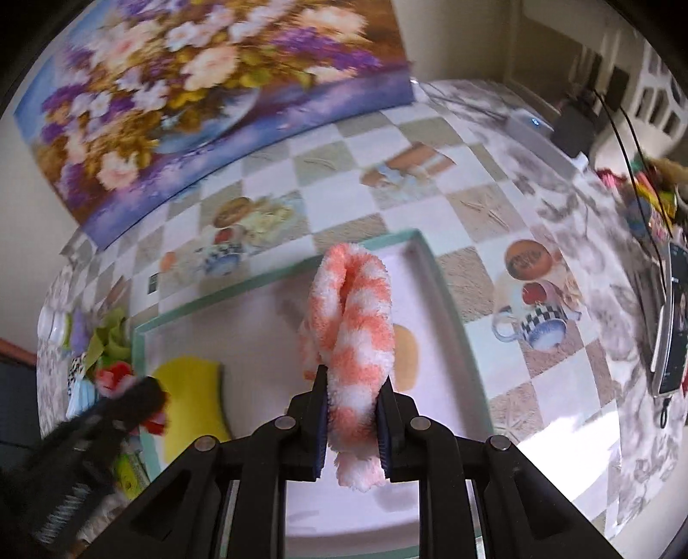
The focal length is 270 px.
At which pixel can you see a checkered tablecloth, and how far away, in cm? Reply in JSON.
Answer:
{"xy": [473, 193], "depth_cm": 22.4}

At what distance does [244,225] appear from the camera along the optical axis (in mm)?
258

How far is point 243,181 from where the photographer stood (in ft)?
0.932

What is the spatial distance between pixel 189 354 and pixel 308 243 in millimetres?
157

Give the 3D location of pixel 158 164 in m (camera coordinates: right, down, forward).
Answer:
(-0.272, -0.197, 0.266)

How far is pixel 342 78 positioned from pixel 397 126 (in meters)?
0.099

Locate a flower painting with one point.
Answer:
(193, 85)

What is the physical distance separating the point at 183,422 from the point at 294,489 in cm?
10.4

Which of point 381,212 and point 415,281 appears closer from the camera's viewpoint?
point 415,281

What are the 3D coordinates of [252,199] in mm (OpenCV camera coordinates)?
(-108, -117, 269)

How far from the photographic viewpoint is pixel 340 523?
15.2cm

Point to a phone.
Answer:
(671, 327)

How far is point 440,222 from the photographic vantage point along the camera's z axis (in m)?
0.220

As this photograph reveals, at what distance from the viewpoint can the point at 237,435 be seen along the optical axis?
0.617 ft

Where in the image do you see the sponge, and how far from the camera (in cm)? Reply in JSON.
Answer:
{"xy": [193, 400], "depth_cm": 17.4}

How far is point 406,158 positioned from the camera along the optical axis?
0.250 meters

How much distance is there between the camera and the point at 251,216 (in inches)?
10.24

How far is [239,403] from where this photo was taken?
197mm

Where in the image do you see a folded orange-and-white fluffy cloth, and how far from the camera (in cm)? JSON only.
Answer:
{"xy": [359, 327], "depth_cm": 10.4}

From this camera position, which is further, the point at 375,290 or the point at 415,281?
the point at 415,281

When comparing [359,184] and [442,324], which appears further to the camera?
[359,184]

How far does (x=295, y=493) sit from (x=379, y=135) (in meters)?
0.373
